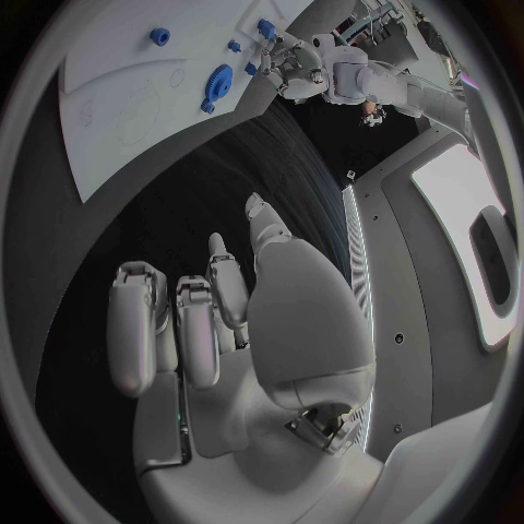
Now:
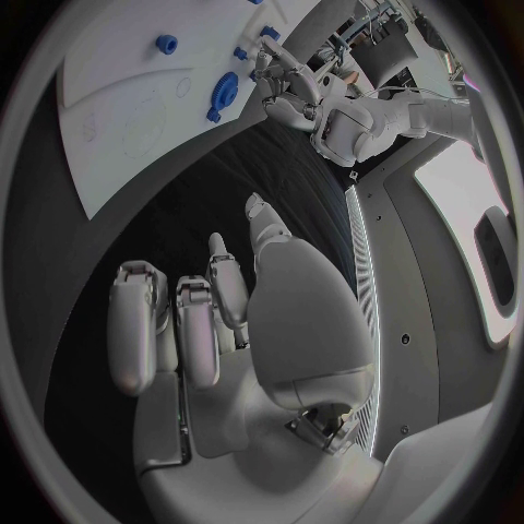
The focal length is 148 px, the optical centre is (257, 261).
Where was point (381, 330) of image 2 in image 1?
[375, 330]
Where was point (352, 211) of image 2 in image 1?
[348, 210]
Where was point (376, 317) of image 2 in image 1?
[370, 316]
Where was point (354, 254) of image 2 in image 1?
[349, 253]
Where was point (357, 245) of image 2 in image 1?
[353, 243]
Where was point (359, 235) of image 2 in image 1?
[355, 233]
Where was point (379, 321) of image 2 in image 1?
[373, 321]
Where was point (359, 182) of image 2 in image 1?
[356, 182]
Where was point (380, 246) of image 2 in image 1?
[376, 246]
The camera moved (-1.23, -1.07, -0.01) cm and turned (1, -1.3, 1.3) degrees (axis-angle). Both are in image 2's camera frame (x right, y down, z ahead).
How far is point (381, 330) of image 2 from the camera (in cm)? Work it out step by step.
Same point in image 1: (375, 330)
Lens distortion: too large to triangulate
Depth ≈ 103.0 cm
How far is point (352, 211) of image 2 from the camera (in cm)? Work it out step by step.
Same point in image 1: (348, 210)
Lens distortion: too large to triangulate
Depth ≈ 221.7 cm
